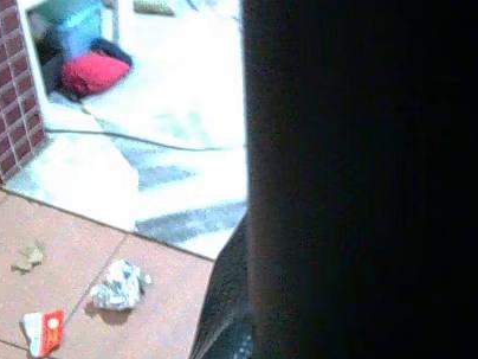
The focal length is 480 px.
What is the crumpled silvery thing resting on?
The tiled floor
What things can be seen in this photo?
A red-and-white wrapper, a crumpled silvery item, a small greenish scrap, a red bundle, a blue container, a dark cable, floor tiles and a large black shape
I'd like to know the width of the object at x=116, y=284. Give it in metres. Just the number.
0.095
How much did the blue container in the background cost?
Can't tell from the photo
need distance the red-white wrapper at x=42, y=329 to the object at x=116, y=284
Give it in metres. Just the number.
0.139
